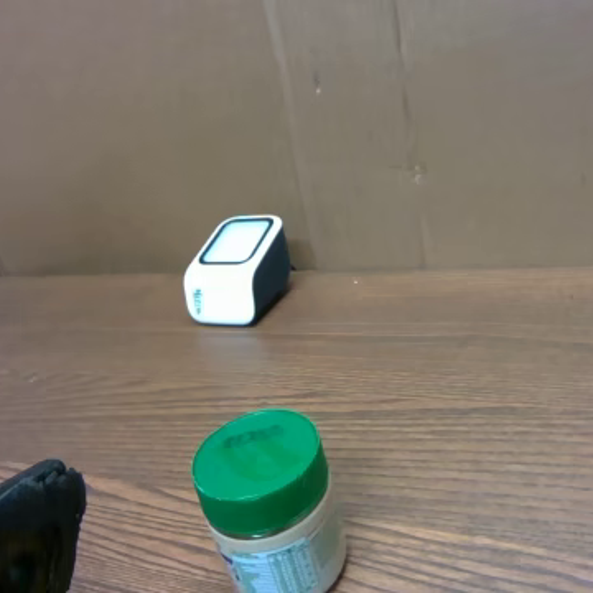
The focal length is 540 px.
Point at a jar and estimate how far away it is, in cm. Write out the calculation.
Position in the image: (261, 470)
Edges: (208, 521), (331, 491)
Size in pixels = √((331 - 208)² + (521 - 491)²) = 127 px
Physical size ≈ 6.0 cm
Depth = focal length × physical size / size in pixels = 540 × 6.0 / 127 = 25.5 cm
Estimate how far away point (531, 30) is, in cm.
50.7
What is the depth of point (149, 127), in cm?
70.0
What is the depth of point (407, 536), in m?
0.307
